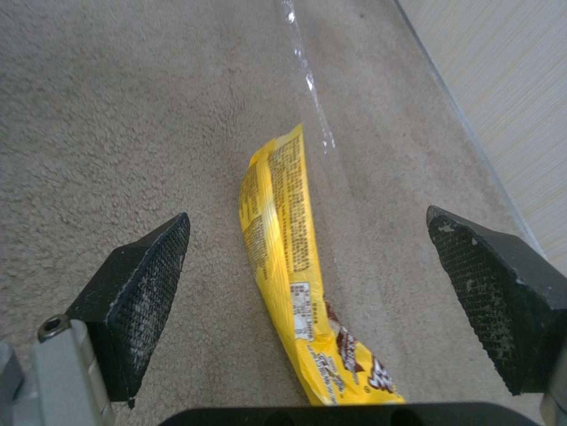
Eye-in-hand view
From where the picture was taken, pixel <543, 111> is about 483 mm away.
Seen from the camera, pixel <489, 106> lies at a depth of 568 mm.
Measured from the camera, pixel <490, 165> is 573 mm away.
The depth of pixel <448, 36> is 647 mm.
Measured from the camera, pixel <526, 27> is 503 mm away.
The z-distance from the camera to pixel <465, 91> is 614 mm.
